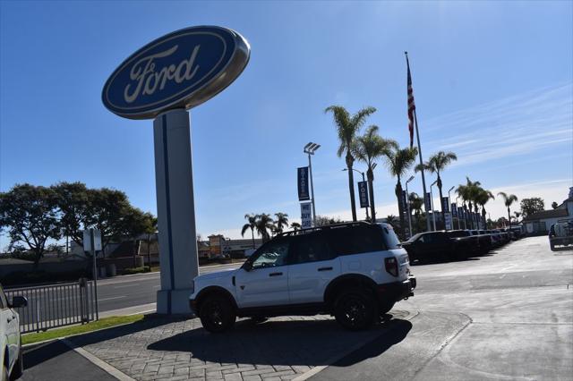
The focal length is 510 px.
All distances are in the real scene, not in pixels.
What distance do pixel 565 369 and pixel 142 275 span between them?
44986mm

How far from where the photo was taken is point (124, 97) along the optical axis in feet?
46.8

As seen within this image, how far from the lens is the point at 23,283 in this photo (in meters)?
46.2

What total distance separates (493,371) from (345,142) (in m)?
27.4

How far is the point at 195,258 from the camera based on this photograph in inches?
512

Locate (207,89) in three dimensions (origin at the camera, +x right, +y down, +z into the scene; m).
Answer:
(-2.03, -2.58, 12.93)

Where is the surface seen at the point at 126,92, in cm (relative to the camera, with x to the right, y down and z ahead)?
(-451, -277, 1427)

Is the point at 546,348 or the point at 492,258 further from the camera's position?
the point at 492,258

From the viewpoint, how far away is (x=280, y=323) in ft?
32.8

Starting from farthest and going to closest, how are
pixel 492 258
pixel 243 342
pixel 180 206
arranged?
pixel 492 258 → pixel 180 206 → pixel 243 342

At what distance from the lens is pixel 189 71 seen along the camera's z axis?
43.2 feet

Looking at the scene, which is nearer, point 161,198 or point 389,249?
point 389,249

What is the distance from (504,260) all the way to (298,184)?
9996mm

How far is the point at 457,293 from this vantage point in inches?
489

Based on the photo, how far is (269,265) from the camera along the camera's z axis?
30.2 feet

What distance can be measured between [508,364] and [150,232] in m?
55.5

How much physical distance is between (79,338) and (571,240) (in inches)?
1065

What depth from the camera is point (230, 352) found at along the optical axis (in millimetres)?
7609

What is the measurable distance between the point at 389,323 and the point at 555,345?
289cm

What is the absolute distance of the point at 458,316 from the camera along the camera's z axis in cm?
911

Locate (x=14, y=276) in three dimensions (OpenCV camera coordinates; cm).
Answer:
(-2517, 800, 4678)

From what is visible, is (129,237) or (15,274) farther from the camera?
(129,237)

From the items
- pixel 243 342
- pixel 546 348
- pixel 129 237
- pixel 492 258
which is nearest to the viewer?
pixel 546 348
